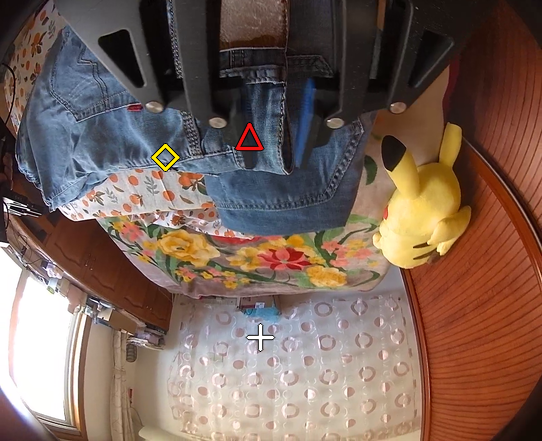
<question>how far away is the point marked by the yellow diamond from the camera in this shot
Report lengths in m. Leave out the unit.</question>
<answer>0.150</answer>
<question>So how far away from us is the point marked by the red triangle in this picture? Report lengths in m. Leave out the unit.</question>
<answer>0.091</answer>
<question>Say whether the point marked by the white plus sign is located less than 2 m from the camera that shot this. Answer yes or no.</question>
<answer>Yes</answer>
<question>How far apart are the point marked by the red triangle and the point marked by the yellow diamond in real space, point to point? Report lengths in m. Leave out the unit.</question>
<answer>0.099</answer>
